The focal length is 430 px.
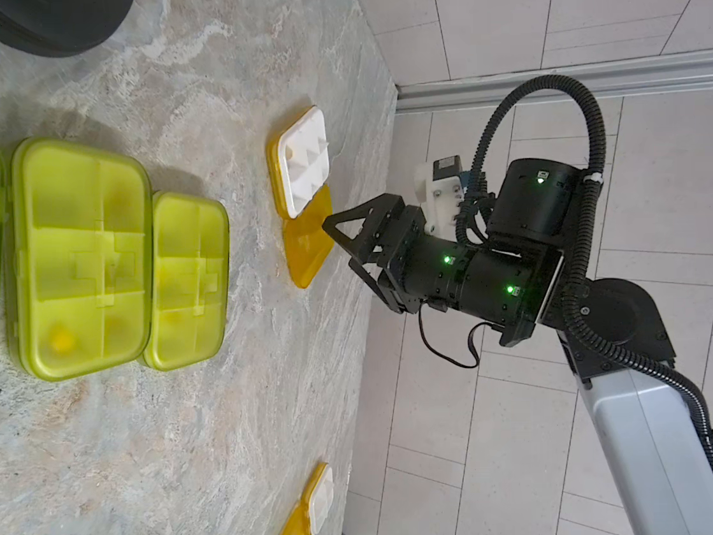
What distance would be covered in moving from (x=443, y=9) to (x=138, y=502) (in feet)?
1.90

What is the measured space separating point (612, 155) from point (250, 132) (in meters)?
0.54

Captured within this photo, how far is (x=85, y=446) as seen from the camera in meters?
0.19

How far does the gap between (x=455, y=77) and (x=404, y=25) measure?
5.45 inches

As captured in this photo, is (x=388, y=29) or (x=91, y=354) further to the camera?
(x=388, y=29)

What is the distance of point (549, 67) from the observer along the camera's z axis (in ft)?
2.20

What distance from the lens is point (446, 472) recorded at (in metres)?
0.69

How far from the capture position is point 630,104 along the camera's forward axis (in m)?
0.67

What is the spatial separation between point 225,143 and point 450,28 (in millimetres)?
414

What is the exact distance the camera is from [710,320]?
61.9cm

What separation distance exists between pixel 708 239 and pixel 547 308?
0.36 m

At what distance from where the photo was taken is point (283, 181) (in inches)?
13.90

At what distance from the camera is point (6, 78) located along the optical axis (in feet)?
0.49

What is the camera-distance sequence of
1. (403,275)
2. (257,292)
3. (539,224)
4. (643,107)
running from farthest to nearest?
(643,107), (403,275), (539,224), (257,292)

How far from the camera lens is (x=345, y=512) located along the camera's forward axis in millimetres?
727

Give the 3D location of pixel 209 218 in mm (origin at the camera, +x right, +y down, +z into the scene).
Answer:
(-89, -27, 245)

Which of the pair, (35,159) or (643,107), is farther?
(643,107)

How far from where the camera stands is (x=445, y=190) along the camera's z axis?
0.48m

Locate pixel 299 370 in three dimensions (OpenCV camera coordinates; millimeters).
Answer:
(-63, 103, 438)

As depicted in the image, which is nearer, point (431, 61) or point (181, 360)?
point (181, 360)

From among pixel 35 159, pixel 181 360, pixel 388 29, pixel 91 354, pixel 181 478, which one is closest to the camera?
pixel 35 159

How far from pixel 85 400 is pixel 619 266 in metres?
0.66

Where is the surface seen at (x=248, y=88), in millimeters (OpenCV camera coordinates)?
(-81, -119, 310)
